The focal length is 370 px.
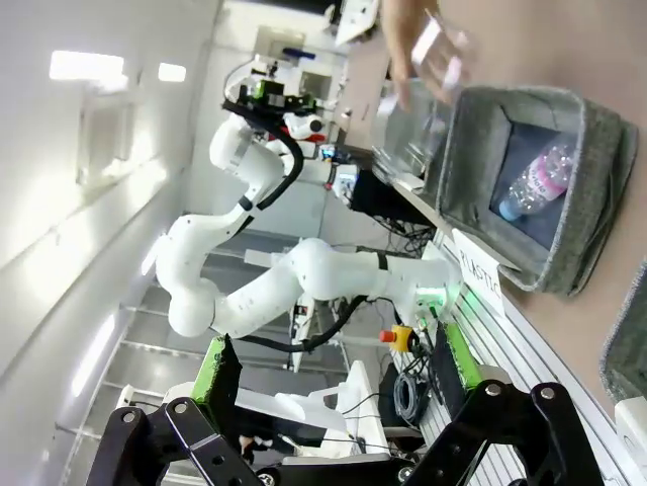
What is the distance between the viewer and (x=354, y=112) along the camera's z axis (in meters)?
2.25

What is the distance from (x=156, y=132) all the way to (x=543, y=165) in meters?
3.74

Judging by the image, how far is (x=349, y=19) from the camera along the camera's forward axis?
194.2 cm

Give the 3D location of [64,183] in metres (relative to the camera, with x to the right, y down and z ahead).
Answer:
(-1.656, -0.419, 1.933)

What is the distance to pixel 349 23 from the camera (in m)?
1.94

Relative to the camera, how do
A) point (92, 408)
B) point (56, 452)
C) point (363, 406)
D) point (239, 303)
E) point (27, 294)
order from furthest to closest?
point (92, 408) > point (56, 452) > point (27, 294) > point (363, 406) > point (239, 303)

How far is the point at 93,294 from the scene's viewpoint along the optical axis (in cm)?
259.6

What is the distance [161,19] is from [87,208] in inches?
76.56

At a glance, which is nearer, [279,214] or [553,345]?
[553,345]

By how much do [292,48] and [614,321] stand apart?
17.259ft

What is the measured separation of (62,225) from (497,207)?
2.46 meters

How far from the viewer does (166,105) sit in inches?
137.47

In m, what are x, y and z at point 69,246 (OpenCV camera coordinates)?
(-1.741, -0.019, 2.121)

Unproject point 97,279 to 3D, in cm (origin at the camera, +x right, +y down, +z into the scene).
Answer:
(-186.4, 25.4, 266.1)

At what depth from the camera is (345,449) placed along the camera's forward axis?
40.06 inches

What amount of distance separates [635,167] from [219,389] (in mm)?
442

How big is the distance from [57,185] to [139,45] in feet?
4.87

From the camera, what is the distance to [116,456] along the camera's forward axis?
74 mm

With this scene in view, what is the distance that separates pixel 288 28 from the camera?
4521 millimetres

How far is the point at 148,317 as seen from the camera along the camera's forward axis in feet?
12.05

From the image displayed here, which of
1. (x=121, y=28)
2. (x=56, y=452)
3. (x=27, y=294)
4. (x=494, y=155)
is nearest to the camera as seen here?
(x=494, y=155)

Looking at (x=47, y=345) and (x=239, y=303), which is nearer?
(x=239, y=303)

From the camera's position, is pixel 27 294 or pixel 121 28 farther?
pixel 121 28
